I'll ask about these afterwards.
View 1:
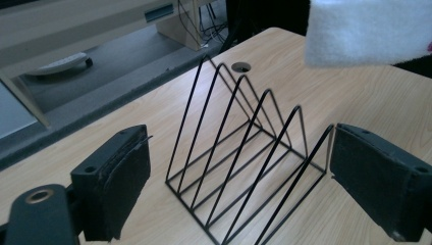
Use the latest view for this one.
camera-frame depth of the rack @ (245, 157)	0.37 m
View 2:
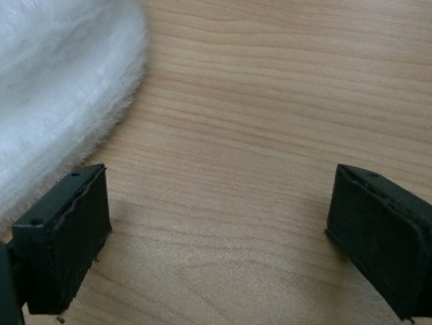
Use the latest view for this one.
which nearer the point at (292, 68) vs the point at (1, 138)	the point at (1, 138)
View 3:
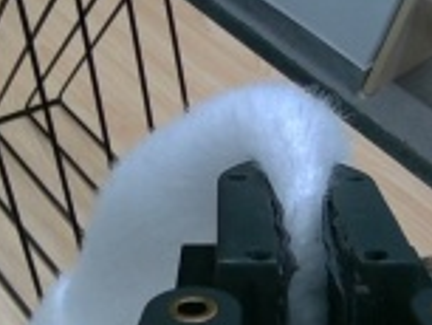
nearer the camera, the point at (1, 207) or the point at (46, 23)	the point at (1, 207)
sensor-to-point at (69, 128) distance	0.50 m
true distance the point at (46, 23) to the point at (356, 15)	1.16 m
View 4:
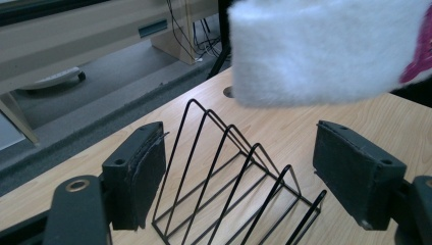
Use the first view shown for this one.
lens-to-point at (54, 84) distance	1.54 m
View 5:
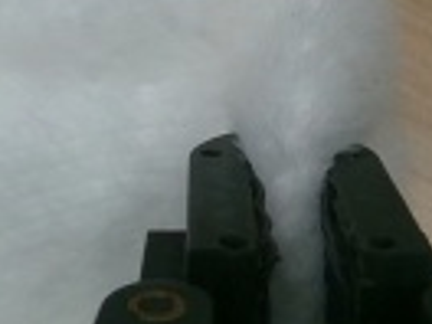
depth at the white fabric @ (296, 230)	0.10 m
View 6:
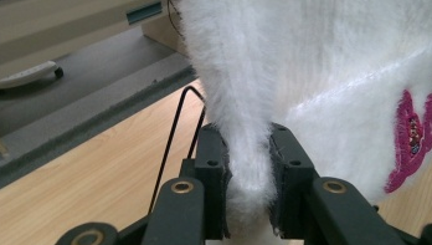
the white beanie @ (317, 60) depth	0.11 m
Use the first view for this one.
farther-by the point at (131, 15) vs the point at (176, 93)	0.80 m
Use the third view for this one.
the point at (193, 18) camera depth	0.65 m
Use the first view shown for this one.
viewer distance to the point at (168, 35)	1.93 m
